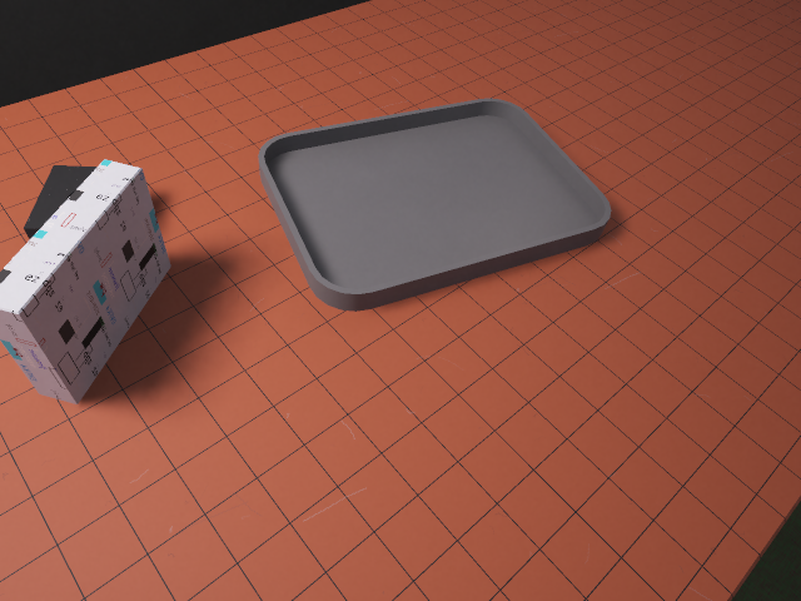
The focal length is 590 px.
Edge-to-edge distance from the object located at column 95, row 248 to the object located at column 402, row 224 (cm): 8.4 cm
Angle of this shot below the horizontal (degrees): 51°
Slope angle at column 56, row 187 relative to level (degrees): 0°
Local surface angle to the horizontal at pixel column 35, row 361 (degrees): 90°
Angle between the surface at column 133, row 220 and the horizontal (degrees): 90°
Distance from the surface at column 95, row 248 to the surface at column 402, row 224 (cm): 21.8 cm
